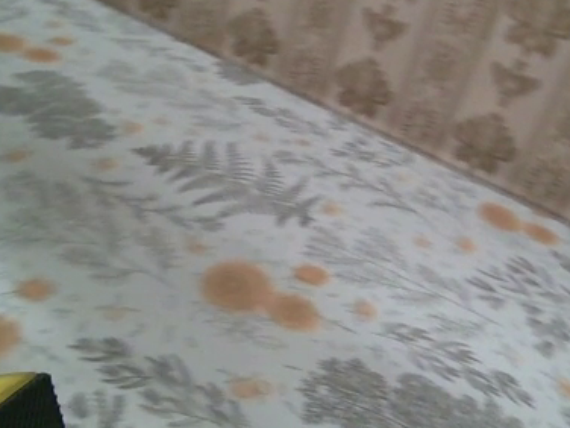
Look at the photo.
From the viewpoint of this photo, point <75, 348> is 34.3 cm away.
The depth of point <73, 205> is 42.9 cm.
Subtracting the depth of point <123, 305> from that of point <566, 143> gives 18.1 cm.
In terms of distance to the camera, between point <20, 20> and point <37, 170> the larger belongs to point <20, 20>.
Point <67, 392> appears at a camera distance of 32.1 cm.
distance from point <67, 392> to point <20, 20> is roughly 45.2 cm
